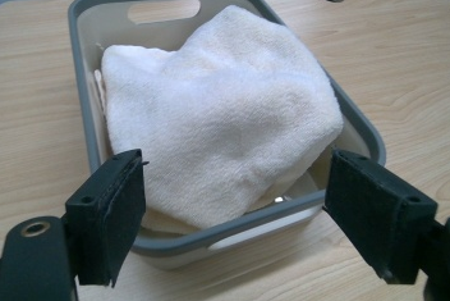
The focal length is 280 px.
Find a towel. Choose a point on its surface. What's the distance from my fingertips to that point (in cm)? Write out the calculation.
Where the fingertips would meet: at (230, 169), depth ≈ 11.4 cm
Towel: at (224, 113), depth ≈ 17.7 cm
Ahead = object depth - fingertip depth = 17.7 - 11.4 = 6.3 cm
Right of the fingertips ≈ 0.1 cm
Down from the fingertips ≈ -3.2 cm
Total distance = √(ahead² + right² + down²) = √(6.3² + 0.1² + (-3.2)²) = 7.1 cm
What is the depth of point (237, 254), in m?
0.233
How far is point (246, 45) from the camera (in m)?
0.239
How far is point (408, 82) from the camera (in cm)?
38.2
